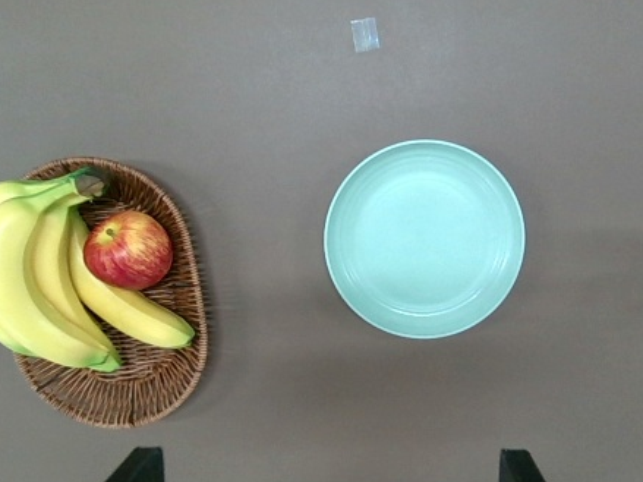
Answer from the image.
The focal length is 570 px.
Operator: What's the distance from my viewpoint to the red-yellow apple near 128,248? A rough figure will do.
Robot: Around 52 cm.
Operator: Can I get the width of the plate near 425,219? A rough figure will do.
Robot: Around 20 cm.
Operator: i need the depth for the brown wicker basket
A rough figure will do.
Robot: Around 60 cm.
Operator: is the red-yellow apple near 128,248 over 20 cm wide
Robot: No.
